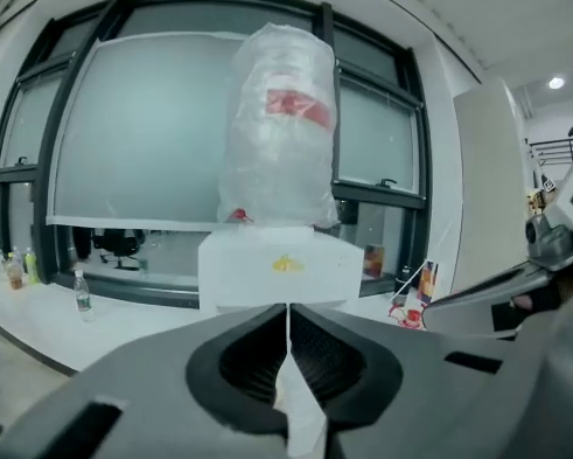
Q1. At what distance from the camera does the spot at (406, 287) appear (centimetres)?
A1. 88.3 cm.

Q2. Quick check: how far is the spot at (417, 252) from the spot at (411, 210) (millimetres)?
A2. roughly 325 mm

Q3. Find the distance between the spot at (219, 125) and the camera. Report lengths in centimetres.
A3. About 78.4 cm from the camera.

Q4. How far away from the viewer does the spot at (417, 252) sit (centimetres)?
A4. 115.9 cm or so.

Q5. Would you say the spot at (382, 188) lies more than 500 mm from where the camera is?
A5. Yes.

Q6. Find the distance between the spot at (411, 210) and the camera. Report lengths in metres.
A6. It's about 1.193 m away.

